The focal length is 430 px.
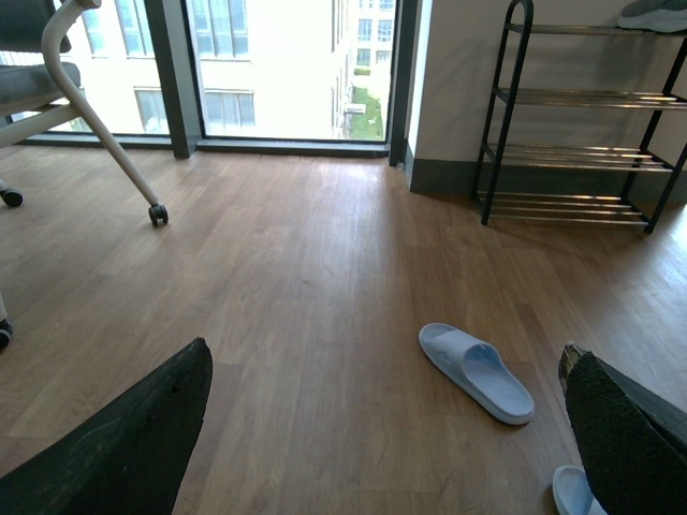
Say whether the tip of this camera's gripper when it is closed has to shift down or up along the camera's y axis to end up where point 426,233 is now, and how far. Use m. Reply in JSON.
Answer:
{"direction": "up", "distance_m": 0.105}

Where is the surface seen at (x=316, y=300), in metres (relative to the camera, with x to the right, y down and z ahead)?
(-0.057, 0.081, 0.921)

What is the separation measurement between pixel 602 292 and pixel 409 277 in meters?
0.432

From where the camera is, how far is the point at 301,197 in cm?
140.2

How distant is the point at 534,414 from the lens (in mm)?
678

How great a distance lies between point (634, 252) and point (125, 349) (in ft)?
4.003

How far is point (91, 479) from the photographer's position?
2.38 inches

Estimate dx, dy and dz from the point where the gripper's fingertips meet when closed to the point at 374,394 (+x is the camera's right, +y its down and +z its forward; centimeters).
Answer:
(4.3, 19.6, 60.8)

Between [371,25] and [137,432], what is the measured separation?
6.227ft

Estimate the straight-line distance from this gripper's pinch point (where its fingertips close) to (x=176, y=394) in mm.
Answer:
46

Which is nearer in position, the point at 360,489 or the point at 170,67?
the point at 360,489

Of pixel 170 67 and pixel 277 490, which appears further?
pixel 170 67

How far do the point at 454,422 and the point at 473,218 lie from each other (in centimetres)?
75.1

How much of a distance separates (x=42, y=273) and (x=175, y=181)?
0.626 meters

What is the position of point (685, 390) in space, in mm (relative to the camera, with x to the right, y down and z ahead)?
(578, 214, 716)

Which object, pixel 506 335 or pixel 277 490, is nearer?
pixel 277 490

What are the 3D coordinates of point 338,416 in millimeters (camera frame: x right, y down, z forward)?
(-6, 242, 674)

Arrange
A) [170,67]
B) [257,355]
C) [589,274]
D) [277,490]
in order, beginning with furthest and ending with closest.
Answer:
1. [170,67]
2. [589,274]
3. [257,355]
4. [277,490]

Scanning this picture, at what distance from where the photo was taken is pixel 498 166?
3.869ft

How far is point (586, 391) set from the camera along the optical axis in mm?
88

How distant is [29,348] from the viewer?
79.6 cm

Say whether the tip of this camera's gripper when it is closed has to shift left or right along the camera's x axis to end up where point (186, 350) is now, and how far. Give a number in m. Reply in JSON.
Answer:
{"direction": "left", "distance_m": 0.042}

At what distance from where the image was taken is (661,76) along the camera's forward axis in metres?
1.171

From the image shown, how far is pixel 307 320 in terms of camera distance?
867 millimetres

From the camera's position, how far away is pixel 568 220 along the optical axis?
125.8 cm

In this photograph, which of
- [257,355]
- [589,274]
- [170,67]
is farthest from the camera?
[170,67]

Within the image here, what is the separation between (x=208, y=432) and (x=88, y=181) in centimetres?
127.4
